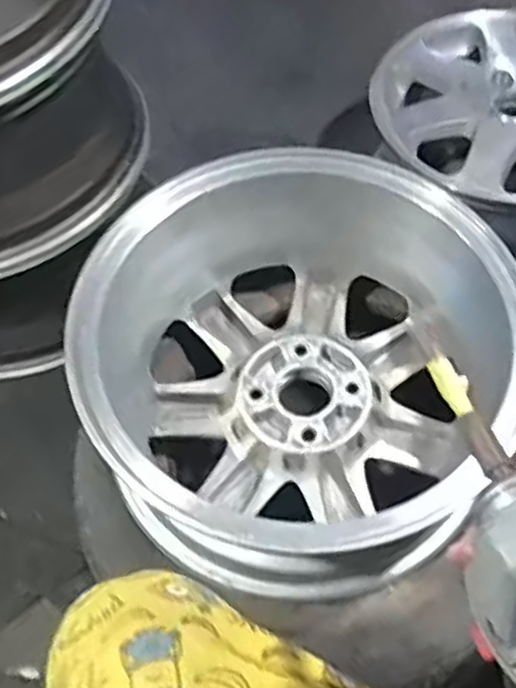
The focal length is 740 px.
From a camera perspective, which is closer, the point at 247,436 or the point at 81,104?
the point at 247,436

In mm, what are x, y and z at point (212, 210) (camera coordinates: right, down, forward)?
(-50, -157, 899)

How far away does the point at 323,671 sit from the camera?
450 millimetres

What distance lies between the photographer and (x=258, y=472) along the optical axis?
76.5 centimetres

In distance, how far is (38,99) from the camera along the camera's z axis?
809 millimetres

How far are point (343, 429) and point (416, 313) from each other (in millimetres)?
163

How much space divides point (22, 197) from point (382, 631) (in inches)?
25.91

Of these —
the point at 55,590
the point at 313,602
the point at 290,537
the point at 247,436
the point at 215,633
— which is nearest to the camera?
the point at 215,633

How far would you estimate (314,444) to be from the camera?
742mm

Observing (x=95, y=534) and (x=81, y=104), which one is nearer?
(x=95, y=534)

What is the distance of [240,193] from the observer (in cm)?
87.4

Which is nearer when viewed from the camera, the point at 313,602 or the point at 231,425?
the point at 313,602

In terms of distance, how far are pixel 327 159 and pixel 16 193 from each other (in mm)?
404

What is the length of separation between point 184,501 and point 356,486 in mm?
223

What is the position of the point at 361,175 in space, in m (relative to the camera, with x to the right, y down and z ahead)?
(0.108, -0.171, 0.755)

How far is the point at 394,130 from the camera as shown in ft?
3.375

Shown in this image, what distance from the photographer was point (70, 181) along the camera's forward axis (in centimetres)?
96.2

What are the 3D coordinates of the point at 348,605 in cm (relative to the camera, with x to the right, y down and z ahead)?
(8.5, 24.4, 67.5)

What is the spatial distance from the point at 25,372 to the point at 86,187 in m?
0.271

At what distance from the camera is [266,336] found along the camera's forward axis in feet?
2.722

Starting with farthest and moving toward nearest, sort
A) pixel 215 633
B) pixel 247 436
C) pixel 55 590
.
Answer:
1. pixel 55 590
2. pixel 247 436
3. pixel 215 633

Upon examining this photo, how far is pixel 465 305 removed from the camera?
769 millimetres

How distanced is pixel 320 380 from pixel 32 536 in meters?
0.410
